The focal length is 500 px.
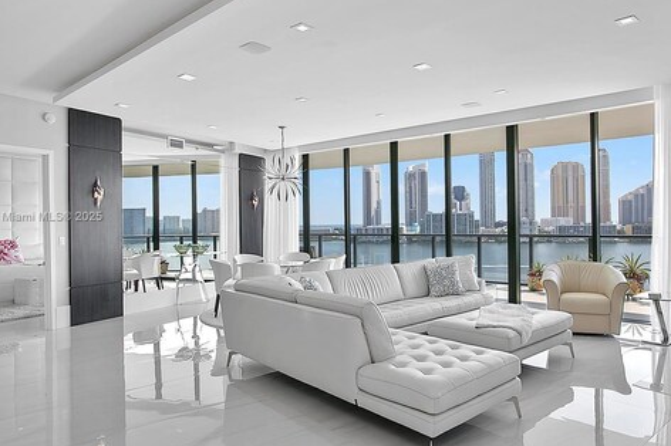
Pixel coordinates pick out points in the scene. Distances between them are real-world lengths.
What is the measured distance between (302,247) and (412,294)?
16.0ft

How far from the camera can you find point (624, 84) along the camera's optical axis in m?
5.38

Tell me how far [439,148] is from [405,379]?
19.3 feet

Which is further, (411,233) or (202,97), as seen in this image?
(411,233)

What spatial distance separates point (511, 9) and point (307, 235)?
7401 millimetres

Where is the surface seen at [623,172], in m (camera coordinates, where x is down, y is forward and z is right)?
(-0.68, 6.32, 3.85)

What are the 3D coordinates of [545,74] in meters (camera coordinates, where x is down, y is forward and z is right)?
(-1.55, 4.99, 2.19)

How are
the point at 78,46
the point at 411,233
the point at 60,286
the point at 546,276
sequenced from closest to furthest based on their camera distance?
the point at 78,46 → the point at 546,276 → the point at 60,286 → the point at 411,233

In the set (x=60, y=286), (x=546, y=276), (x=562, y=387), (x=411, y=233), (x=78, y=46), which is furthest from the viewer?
(x=411, y=233)

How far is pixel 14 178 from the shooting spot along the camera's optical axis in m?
9.28

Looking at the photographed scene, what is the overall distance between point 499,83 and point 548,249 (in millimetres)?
2909

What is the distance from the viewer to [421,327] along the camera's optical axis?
16.3 ft

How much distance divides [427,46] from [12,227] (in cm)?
855

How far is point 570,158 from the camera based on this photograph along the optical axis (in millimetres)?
6845

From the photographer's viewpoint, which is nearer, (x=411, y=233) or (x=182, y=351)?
(x=182, y=351)

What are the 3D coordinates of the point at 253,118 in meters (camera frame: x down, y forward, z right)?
(-1.52, 7.28, -1.17)

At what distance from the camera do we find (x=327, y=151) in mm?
9927

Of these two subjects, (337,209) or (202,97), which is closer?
(202,97)

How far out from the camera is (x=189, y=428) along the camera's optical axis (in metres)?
3.33

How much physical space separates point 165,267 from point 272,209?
2.34 metres

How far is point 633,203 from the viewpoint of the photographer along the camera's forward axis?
6.23 metres

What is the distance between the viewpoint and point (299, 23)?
3.72m

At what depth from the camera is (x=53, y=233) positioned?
6798 millimetres
